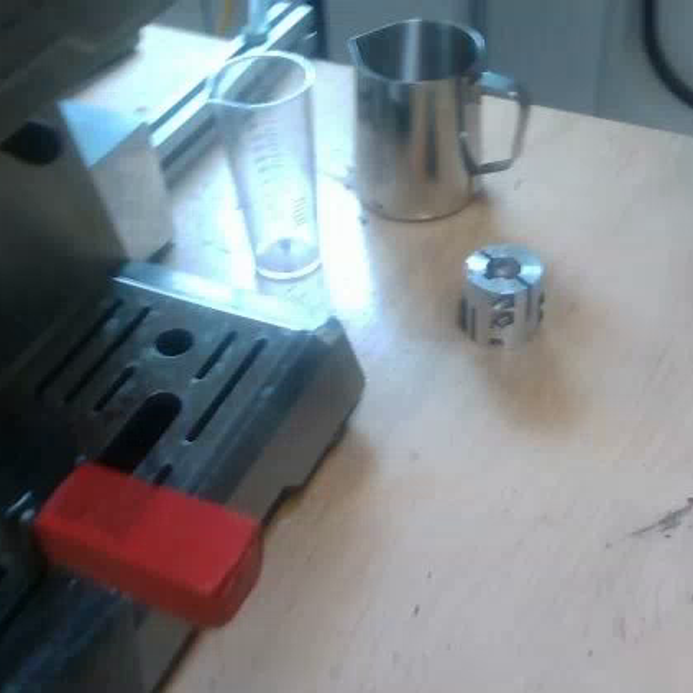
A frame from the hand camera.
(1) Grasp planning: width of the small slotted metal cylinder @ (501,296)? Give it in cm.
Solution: Close to 4.3 centimeters.
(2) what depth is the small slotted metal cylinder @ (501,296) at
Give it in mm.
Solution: The small slotted metal cylinder @ (501,296) sits about 502 millimeters away.
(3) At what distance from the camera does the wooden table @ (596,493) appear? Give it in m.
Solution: Roughly 0.459 meters from the viewpoint.
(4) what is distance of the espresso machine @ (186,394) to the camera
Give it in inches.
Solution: Depth: 17.1 inches.
